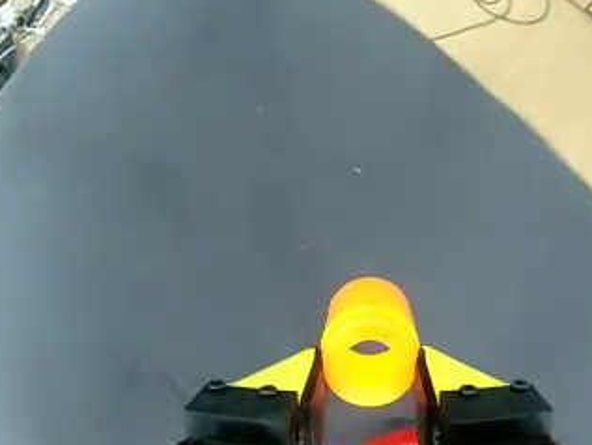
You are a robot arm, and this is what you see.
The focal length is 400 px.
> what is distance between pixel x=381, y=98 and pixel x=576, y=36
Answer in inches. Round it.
About 49 in
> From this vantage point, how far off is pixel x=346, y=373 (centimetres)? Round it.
About 13 cm
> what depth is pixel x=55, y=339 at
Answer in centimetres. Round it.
About 31 cm
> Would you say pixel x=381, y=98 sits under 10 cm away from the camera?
No
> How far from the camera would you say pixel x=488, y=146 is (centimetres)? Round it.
About 27 cm
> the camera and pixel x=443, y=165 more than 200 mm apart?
Yes
